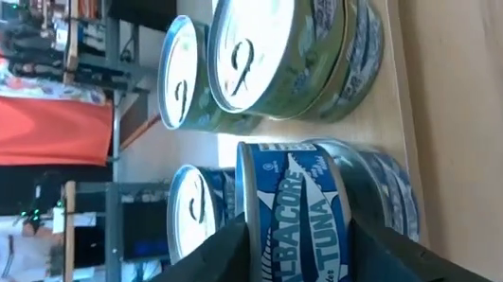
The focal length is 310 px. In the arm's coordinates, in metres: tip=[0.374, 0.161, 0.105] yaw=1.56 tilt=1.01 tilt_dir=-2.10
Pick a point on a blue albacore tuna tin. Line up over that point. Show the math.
Blue albacore tuna tin: at (290, 194)
Going straight down, the gripper lands at: (452, 215)
Offset right in the image: about 0.010 m, ignoring height (the point only appears left of the landing spot because of the viewpoint)
Offset up in the image: about 0.011 m
Image right, in the arm's axes = (cos(yaw), sin(yaw)) = (cos(1.56), sin(1.56)) = (0.011, 1.000)
Image up, in the arm's axes = (-sin(yaw), cos(yaw)) = (-1.000, 0.011)
Move = offset right * image right + offset up * image up = 0.010 * (0.011, 1.000) + 0.011 * (-1.000, 0.011) = (-0.011, 0.010) m
New position = tip + move = (0.374, 0.161) + (-0.011, 0.010) = (0.363, 0.171) m
Distance to move = sqrt((-0.011)^2 + 0.010^2) = 0.015 m
Lined up to begin with (within 0.02 m)? 0.015 < 0.02, so yes
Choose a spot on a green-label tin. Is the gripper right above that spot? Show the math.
Green-label tin: at (276, 42)
Going straight down, the gripper lands at: (452, 215)
Offset right in the image: about -0.020 m
Offset up in the image: about 0.078 m
Image right, in the arm's axes = (cos(yaw), sin(yaw)) = (cos(1.56), sin(1.56)) = (0.011, 1.000)
Image up, in the arm's axes = (-sin(yaw), cos(yaw)) = (-1.000, 0.011)
Move = offset right * image right + offset up * image up = -0.020 * (0.011, 1.000) + 0.078 * (-1.000, 0.011) = (-0.078, -0.019) m
New position = tip + move = (0.374, 0.161) + (-0.078, -0.019) = (0.296, 0.142) m
Distance to move = sqrt((-0.078)^2 + (-0.019)^2) = 0.080 m
Lined up (within 0.02 m)? 0.080 >= 0.02, so no
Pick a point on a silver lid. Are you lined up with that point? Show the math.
Silver lid: at (252, 23)
Going straight down, the gripper lands at: (452, 215)
Offset right in the image: about -0.039 m
Offset up in the image: about 0.096 m
Image right, in the arm's axes = (cos(yaw), sin(yaw)) = (cos(1.56), sin(1.56)) = (0.011, 1.000)
Image up, in the arm's axes = (-sin(yaw), cos(yaw)) = (-1.000, 0.011)
Move = offset right * image right + offset up * image up = -0.039 * (0.011, 1.000) + 0.096 * (-1.000, 0.011) = (-0.096, -0.038) m
New position = tip + move = (0.374, 0.161) + (-0.096, -0.038) = (0.278, 0.123) m
Distance to move = sqrt((-0.096)^2 + (-0.038)^2) = 0.103 m
Lined up (within 0.02 m)? 0.103 >= 0.02, so no
